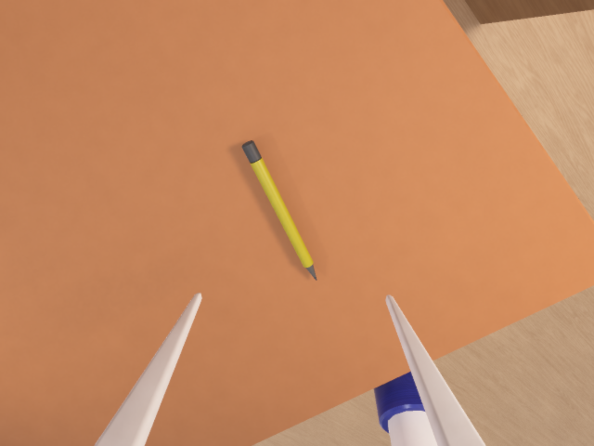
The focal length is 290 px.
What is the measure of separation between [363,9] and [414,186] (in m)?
0.130

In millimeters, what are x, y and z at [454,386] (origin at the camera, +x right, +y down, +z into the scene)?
(1070, 1108, 1973)

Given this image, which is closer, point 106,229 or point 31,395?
point 106,229

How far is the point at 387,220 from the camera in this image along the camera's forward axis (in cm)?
25.6

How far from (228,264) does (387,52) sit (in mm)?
225

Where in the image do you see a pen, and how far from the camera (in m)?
(277, 204), 0.243 m

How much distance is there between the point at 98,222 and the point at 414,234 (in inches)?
11.63

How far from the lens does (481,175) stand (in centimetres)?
23.0

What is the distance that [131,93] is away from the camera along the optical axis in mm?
214

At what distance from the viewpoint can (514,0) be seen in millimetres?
719

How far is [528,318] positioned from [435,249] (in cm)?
183.2

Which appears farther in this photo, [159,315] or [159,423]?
[159,423]

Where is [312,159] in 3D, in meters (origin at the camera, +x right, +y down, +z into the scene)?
(0.012, -0.051, 0.231)

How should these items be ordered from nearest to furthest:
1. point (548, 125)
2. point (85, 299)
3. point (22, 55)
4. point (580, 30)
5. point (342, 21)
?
point (342, 21), point (22, 55), point (85, 299), point (580, 30), point (548, 125)

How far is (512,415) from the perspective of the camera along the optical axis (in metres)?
2.120

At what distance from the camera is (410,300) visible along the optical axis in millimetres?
304

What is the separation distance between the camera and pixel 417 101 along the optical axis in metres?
0.205

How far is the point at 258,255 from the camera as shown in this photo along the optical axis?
0.286 meters
